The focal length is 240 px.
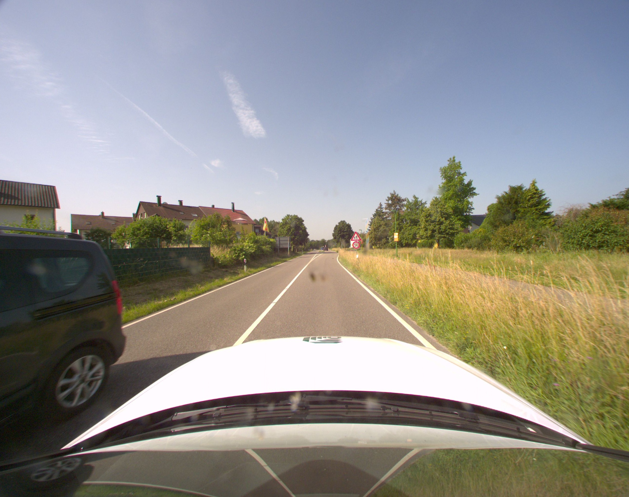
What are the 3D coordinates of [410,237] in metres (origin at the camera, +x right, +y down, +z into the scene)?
(19.33, -2.01, 49.62)

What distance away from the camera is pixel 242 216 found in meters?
57.8

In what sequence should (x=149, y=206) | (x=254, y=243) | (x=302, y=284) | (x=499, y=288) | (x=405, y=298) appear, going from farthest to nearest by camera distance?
(x=149, y=206)
(x=254, y=243)
(x=302, y=284)
(x=405, y=298)
(x=499, y=288)

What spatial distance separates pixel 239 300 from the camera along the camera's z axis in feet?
23.5

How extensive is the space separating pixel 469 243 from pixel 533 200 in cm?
1187

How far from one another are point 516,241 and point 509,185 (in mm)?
19373

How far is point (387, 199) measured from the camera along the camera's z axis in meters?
66.4

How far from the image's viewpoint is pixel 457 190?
149 ft

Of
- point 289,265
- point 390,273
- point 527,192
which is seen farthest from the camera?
point 527,192

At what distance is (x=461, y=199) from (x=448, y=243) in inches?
523

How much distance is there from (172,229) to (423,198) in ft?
151

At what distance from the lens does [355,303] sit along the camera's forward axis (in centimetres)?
634

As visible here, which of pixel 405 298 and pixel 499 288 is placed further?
pixel 405 298

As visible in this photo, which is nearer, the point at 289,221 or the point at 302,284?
the point at 302,284

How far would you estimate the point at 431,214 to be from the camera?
35.0 metres

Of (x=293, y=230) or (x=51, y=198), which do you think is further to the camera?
(x=293, y=230)

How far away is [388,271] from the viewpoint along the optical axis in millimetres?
7337

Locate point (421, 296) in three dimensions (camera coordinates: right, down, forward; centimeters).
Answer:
(240, 115, 550)

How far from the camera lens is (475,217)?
52.2 m

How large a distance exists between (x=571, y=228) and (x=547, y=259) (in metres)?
5.23

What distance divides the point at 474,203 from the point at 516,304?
48.9m

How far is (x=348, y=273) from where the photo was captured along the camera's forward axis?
44.7ft

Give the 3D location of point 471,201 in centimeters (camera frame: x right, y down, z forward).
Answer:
(2848, -837, 4379)
